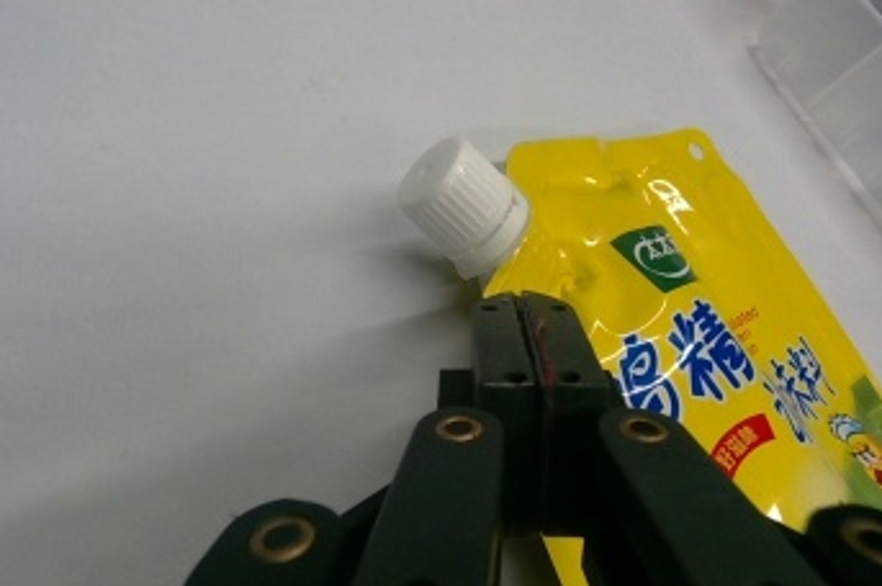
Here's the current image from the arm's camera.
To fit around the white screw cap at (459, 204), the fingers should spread 1 inch.
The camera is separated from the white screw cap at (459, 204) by 4 inches.
